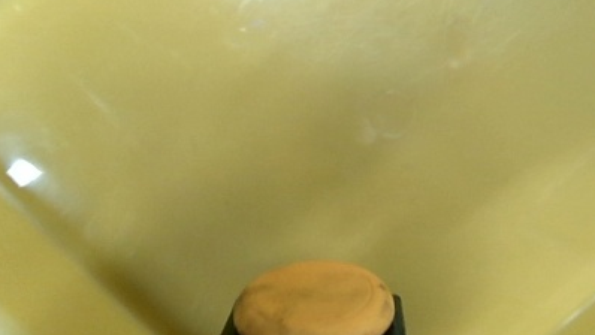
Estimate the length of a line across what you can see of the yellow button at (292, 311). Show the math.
Actual span ≈ 3.8 cm
Endpoints: (233, 311), (393, 311)
Span in the image = 393 − 233 = 160 px
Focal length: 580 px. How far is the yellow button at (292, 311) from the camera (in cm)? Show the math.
Distance = focal length × actual span / span in the image = 580 × 3.8 / 160 = 13.8 cm
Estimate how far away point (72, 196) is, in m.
0.188
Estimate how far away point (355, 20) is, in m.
0.188
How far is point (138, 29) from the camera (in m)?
0.180
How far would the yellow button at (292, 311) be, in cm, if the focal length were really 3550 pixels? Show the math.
Distance = focal length × actual span / span in the image = 3550 × 3.8 / 160 = 84.3 cm
